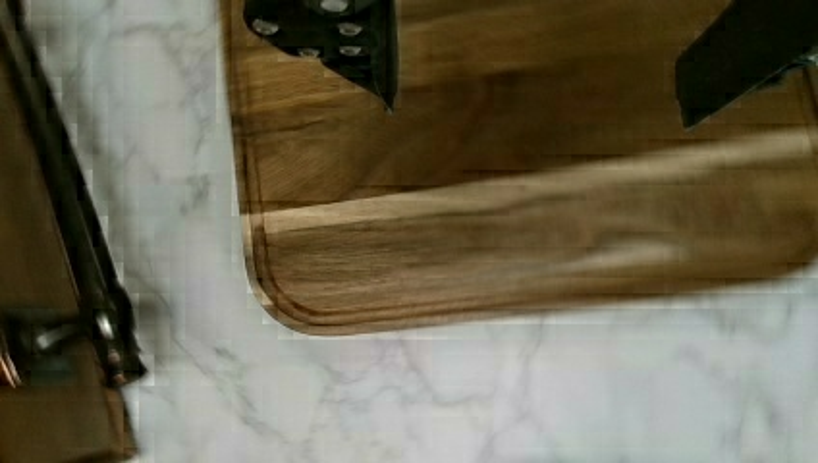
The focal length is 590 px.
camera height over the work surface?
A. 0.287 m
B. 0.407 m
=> B
